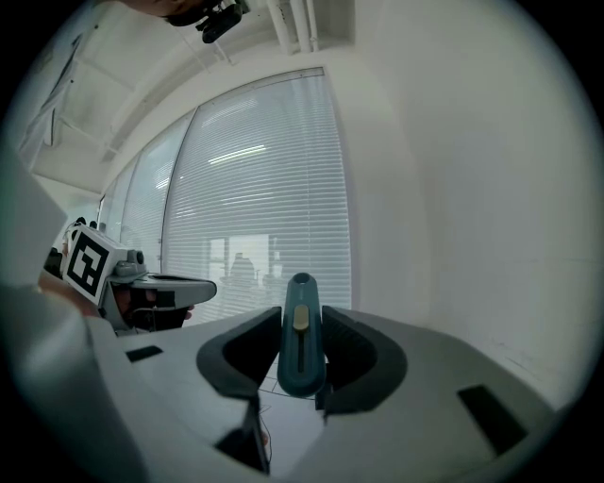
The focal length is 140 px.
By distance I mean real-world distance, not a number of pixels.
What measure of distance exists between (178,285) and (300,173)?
550 mm

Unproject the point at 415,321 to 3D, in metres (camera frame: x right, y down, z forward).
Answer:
(0.403, 0.288, 0.388)

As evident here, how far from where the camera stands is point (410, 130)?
1.330ft

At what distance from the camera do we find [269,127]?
1.971 ft

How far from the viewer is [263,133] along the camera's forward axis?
23.71 inches

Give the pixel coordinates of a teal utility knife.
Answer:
(300, 324)

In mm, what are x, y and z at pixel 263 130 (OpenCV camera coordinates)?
(-196, -558, 605)

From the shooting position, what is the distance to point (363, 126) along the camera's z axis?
1.623ft

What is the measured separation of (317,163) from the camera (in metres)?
0.539

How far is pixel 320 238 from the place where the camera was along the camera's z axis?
20.37 inches

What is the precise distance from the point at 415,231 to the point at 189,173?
116.2cm

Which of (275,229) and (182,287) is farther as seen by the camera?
(275,229)

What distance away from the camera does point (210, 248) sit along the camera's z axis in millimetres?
596

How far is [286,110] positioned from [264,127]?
15.3 cm

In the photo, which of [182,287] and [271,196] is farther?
[271,196]

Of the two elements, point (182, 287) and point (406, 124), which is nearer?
point (182, 287)

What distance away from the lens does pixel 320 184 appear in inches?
20.88

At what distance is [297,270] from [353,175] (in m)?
0.411
